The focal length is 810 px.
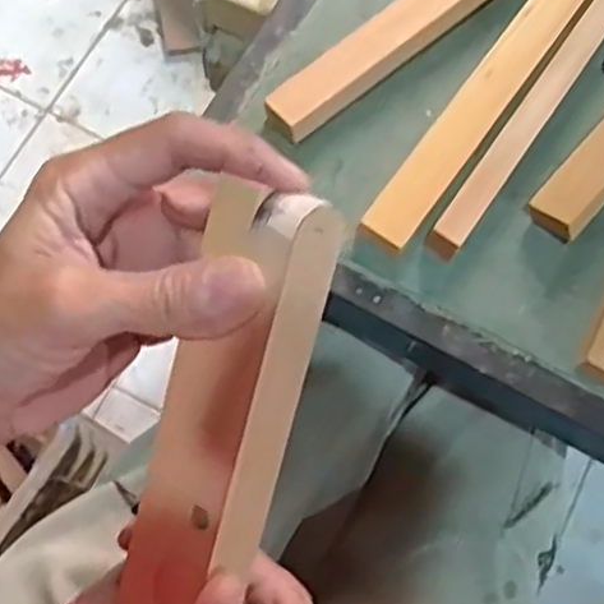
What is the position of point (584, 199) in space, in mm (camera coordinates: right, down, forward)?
(143, -52, 414)

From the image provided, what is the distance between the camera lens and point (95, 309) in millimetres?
224

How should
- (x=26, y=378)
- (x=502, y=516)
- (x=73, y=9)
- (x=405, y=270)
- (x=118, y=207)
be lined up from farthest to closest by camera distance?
(x=73, y=9) → (x=502, y=516) → (x=405, y=270) → (x=118, y=207) → (x=26, y=378)

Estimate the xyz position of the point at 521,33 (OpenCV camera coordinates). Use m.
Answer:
(0.122, -0.149, 0.451)

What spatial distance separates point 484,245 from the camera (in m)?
0.429

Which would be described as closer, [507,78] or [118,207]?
[118,207]

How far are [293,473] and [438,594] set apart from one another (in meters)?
0.104

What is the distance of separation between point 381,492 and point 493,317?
0.483 ft

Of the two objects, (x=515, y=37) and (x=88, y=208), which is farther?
(x=515, y=37)

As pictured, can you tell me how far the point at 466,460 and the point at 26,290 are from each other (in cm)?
32.7

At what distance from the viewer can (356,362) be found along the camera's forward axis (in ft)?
1.611

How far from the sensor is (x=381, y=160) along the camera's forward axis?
0.442 metres

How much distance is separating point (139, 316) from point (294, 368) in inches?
2.01

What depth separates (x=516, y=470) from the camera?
1.593ft

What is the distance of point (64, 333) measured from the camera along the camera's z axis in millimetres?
226

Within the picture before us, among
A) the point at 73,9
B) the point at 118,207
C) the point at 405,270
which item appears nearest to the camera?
the point at 118,207

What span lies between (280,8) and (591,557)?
34.16 inches

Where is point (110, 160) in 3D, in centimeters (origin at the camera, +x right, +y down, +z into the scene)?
(-5.9, -4.3, 24.6)

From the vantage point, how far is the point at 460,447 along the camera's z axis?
49.0 cm

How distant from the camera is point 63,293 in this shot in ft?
0.727

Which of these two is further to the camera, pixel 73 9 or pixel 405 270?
pixel 73 9

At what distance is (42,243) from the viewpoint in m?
0.235

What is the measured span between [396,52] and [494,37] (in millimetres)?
62
